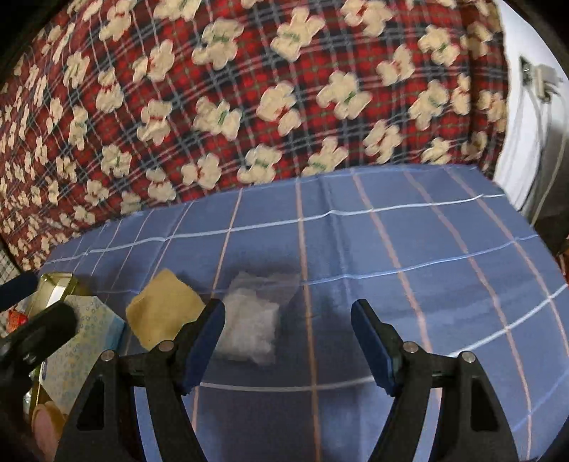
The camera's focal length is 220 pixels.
So how far away from us is the blue cloth near column 391, row 249 in this picture?
A. 118 millimeters B. 201 millimeters C. 69 millimeters D. 41 millimeters
-> B.
Which lies at a shorter distance from the camera: the spot at column 250, row 230 or the spot at column 385, row 371?
A. the spot at column 250, row 230 B. the spot at column 385, row 371
-> B.
Let me know the depth of the spot at column 277, row 362.
A. 69 millimeters B. 145 millimeters
-> B.
Measure the straight-line distance from the spot at column 250, row 230 to the blue cloth near column 391, row 249.
A. 345 millimeters B. 165 millimeters
-> B.
Depth check: is the spot at column 295, row 95 in front of the spot at column 125, row 207 from the camera's point of view?
A. No B. Yes
-> B.
Please report the distance between the lens and the spot at column 331, row 169.
A. 647 millimeters B. 175 millimeters C. 336 millimeters D. 91 millimeters
-> C.
i need the depth for the spot at column 307, row 106
A. 264 millimeters B. 139 millimeters C. 74 millimeters D. 39 millimeters
-> A.
How far are the spot at column 385, row 371 and the spot at column 307, row 106 from each other?
A. 157 millimeters B. 314 millimeters
-> B.
